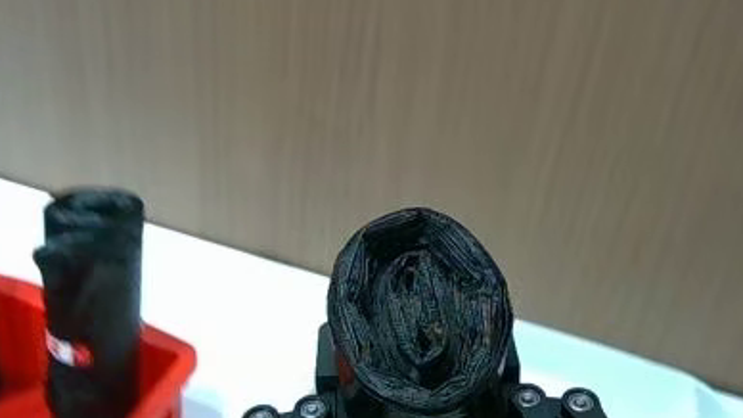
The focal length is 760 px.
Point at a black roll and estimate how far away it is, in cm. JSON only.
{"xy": [87, 259], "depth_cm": 35.3}
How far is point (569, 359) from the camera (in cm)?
39.0
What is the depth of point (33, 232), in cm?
59.4
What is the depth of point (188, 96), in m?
0.553
